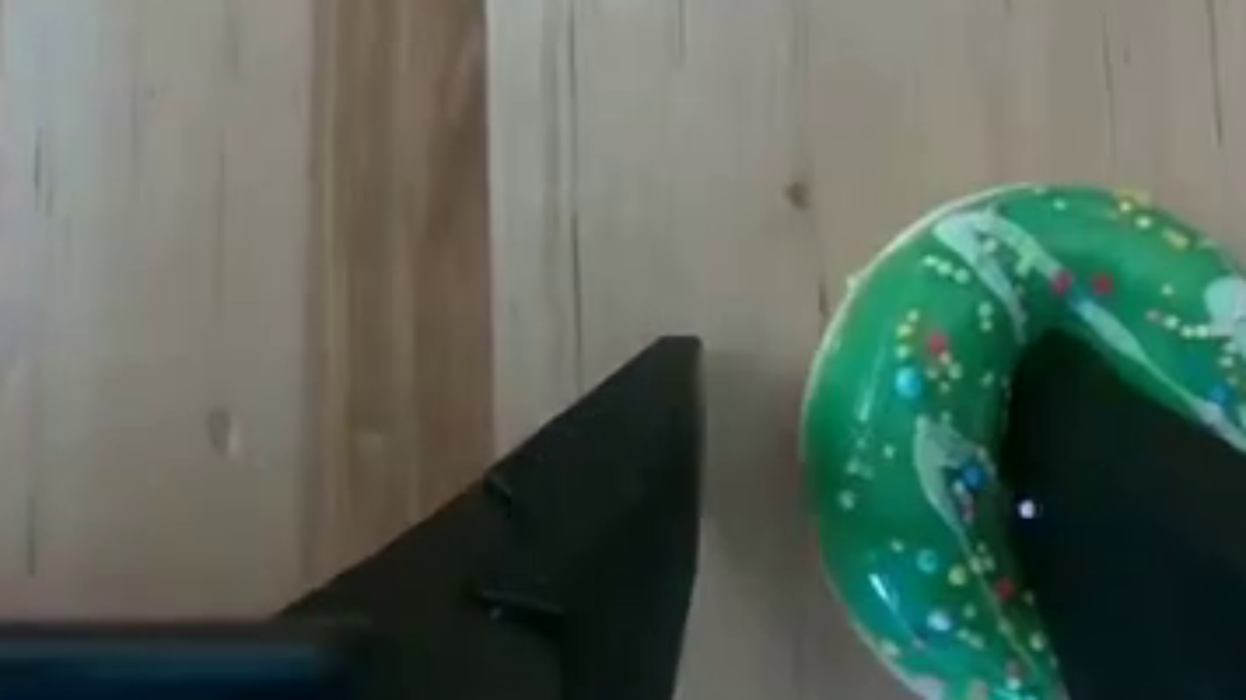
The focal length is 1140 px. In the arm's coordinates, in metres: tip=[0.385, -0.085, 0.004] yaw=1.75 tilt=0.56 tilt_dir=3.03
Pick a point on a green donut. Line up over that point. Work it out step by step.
Green donut: pixel (1023, 264)
Spot straight below the gripper: (876, 404)
Gap right in the picture ≈ 0.010 m
Gap up in the picture ≈ 0.012 m
Picture right, in the arm's axes = (cos(yaw), sin(yaw)) = (cos(1.75), sin(1.75)) = (-0.178, 0.984)
Picture up, in the arm's axes = (-sin(yaw), cos(yaw)) = (-0.984, -0.178)
Move = gap right × picture right + gap up × picture up = 0.010 × (-0.178, 0.984) + 0.012 × (-0.984, -0.178) = (-0.014, 0.008) m
Goal = tip + move = (0.385, -0.085) + (-0.014, 0.008) = (0.371, -0.077) m
Distance to move = √((-0.014)² + 0.008²) = 0.016 m
Lined up already (within 0.02 m)? 0.016 < 0.02, so yes
